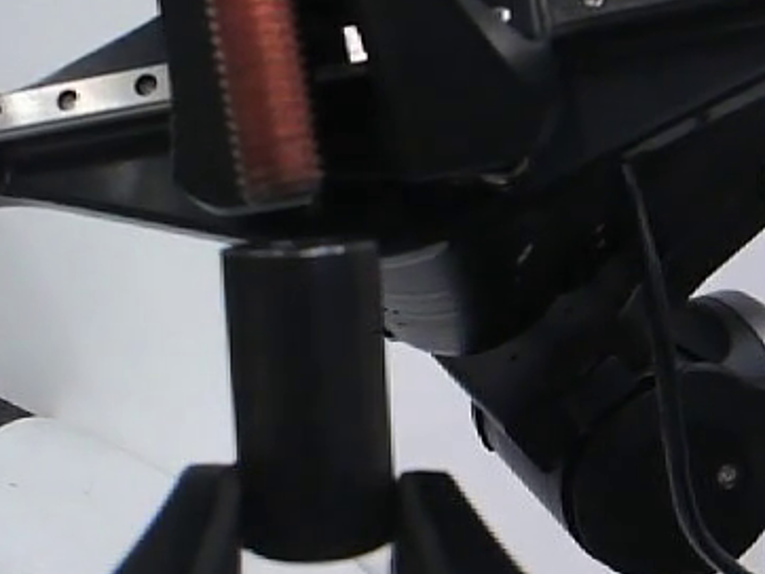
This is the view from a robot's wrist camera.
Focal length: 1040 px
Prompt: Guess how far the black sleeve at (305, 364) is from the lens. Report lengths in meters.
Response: 0.11 meters

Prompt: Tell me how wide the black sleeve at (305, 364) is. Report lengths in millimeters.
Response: 17 millimeters

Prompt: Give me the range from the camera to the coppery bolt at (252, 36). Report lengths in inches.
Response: 5 inches

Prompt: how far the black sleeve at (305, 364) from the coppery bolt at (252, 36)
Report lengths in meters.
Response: 0.04 meters

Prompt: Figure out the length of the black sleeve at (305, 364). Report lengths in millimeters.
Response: 33 millimeters

